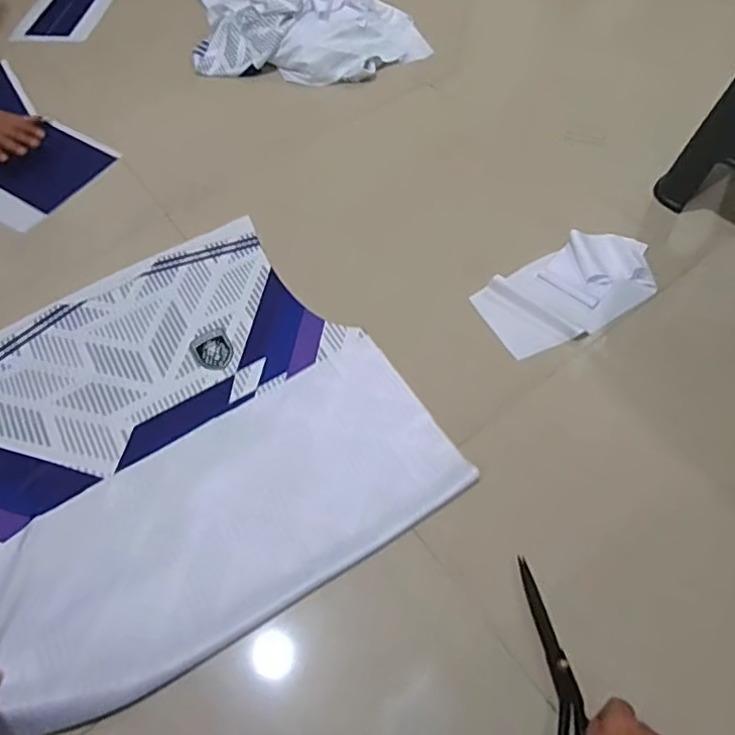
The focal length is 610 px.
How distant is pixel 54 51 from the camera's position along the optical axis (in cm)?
123.1

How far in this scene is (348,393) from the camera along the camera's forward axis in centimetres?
84.2

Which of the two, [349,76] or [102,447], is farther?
[349,76]

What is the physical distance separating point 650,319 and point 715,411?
14.1cm

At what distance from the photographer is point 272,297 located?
0.916m

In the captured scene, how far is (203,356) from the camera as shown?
86.2 cm

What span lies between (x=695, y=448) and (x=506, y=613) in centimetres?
33.3

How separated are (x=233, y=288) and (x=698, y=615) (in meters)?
0.711

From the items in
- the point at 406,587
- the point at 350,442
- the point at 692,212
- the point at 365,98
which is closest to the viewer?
the point at 406,587

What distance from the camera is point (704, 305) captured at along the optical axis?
0.916m

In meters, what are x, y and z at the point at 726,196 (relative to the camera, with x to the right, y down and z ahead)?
(0.576, -0.286, 1.029)

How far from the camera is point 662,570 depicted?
0.827 metres

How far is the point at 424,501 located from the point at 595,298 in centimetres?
39.5

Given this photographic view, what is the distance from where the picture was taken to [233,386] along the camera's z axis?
840mm

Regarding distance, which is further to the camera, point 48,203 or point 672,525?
point 48,203

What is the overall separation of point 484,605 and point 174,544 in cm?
34.9

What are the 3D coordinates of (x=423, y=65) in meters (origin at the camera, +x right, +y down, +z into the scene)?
(0.115, -0.627, 1.198)

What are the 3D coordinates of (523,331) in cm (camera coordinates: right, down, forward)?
(21.3, -5.8, 88.9)

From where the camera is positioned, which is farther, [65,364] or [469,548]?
[65,364]

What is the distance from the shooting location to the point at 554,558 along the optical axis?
856mm

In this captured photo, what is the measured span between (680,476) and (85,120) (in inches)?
45.66

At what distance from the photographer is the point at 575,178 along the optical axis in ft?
3.378

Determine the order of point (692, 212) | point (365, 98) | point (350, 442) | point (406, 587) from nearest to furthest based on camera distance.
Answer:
1. point (406, 587)
2. point (350, 442)
3. point (692, 212)
4. point (365, 98)
